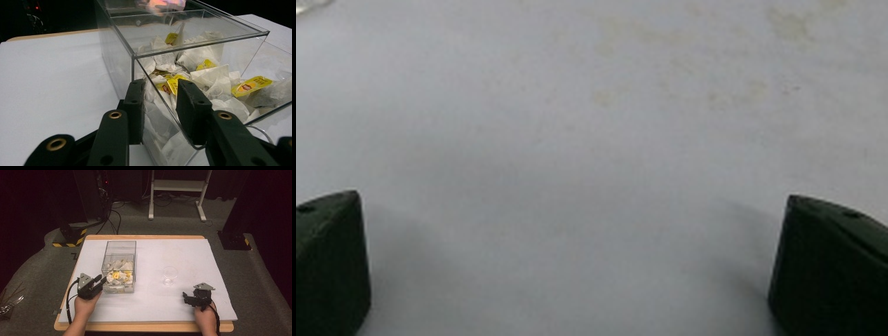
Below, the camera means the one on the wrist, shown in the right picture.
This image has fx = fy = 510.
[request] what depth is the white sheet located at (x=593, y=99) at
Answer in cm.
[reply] roughly 12.7 centimetres
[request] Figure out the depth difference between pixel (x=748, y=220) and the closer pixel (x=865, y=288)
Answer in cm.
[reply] roughly 4.1 centimetres
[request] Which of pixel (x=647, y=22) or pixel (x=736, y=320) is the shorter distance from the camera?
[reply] pixel (x=736, y=320)
